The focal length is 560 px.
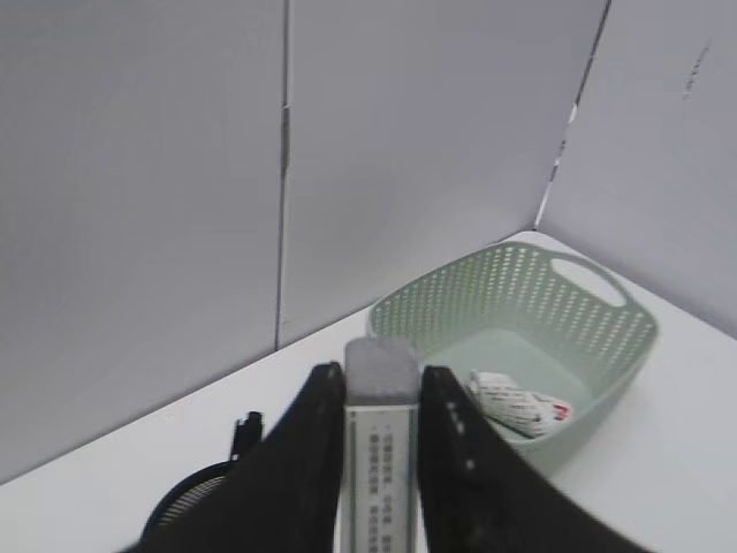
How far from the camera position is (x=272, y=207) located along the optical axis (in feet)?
1.31

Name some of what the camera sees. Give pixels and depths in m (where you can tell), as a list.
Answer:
- green basket (599, 327): 0.487 m
- waste paper (518, 403): 0.433 m
- grey-tipped white eraser (380, 444)

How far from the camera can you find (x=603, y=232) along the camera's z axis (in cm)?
66.0

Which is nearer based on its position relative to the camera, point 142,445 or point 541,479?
point 541,479

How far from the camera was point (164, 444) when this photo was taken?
401 mm

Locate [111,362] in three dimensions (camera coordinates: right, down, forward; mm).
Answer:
(-169, 69, 375)

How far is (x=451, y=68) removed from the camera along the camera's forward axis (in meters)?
0.46

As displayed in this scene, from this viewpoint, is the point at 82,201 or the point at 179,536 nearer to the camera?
the point at 179,536

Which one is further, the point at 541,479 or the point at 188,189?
the point at 188,189

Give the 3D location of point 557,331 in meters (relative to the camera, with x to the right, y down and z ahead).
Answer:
(0.172, 0.067, 0.514)

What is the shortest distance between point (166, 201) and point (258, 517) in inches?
11.83

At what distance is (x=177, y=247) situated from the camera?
363mm

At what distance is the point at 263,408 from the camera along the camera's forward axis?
438 mm

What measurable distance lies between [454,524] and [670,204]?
603mm

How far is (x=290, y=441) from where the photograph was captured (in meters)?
0.09

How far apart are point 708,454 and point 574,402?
4.14 inches

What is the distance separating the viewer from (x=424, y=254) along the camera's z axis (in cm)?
57.7

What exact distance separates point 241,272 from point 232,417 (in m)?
0.11
